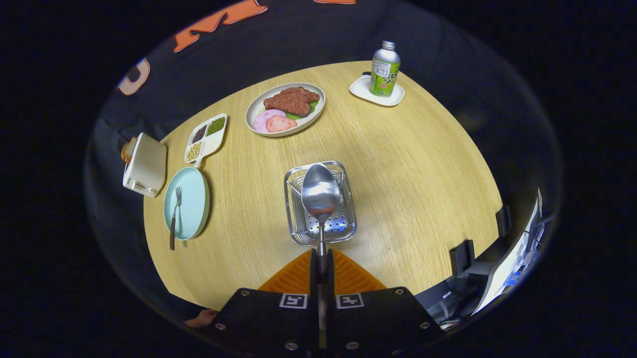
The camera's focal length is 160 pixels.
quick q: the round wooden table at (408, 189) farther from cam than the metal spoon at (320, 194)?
yes
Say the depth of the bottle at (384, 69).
25.6 centimetres
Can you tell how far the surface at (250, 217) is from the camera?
30.2 centimetres
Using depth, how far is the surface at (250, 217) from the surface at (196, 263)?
24.9 centimetres
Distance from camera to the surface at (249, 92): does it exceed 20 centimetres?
yes
